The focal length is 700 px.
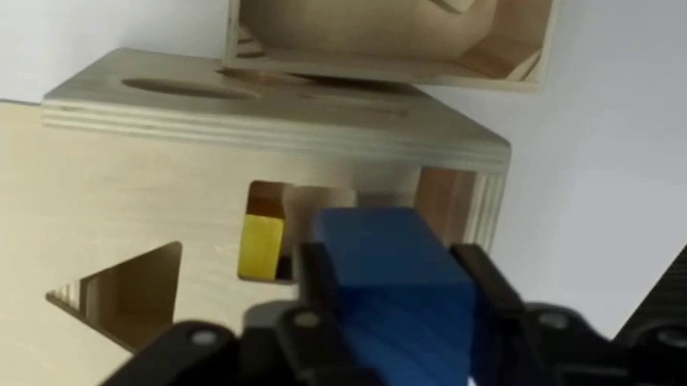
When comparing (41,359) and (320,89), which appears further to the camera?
(320,89)

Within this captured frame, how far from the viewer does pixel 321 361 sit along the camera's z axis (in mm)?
112

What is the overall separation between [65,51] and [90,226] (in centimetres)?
14.2

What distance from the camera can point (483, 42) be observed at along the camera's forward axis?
34.6 centimetres

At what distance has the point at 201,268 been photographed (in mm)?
227

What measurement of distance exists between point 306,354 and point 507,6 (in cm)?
25.9

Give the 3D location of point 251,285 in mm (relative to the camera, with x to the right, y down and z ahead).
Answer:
(-31, 31, 232)

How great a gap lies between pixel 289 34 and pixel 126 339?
0.552ft

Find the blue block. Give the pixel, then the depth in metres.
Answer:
(400, 246), 0.164 metres

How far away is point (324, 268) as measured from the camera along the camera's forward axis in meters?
0.151

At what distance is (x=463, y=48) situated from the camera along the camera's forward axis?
35.0 cm

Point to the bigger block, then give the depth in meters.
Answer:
(401, 303), 0.145 meters

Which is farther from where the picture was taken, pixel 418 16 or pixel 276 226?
pixel 418 16

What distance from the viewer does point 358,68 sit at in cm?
29.3

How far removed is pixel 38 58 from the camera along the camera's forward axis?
0.320 meters

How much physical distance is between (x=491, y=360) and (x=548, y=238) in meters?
0.264

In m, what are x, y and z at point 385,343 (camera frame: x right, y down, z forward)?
(0.008, 0.032, 0.147)

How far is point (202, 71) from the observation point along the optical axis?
11.16 inches

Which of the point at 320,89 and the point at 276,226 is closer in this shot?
the point at 276,226
